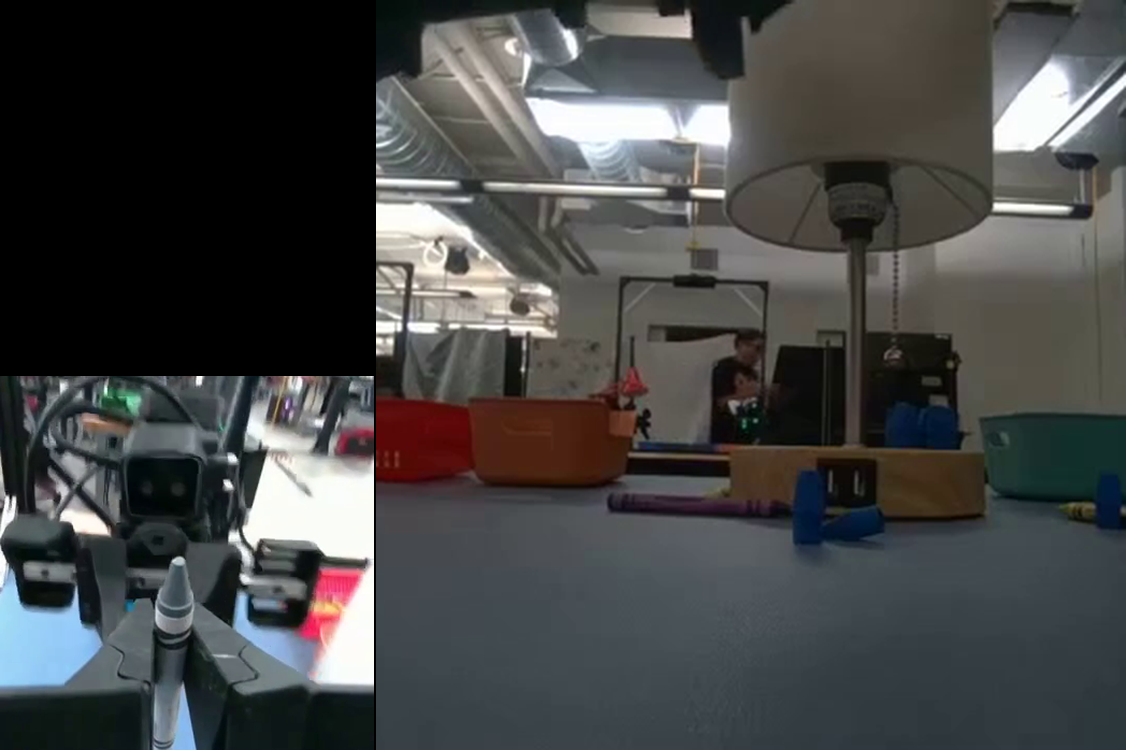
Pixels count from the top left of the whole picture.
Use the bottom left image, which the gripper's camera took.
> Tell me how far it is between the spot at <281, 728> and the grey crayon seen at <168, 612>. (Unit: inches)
It comes to 1.6 in.
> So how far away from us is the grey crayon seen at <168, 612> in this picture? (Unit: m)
About 0.083 m.
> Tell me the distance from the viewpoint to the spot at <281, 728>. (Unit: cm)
Looks like 4.8 cm.
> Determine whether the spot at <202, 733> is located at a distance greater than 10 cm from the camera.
no
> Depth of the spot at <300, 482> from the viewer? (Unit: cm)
Approximately 386.8 cm.
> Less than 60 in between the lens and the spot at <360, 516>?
no
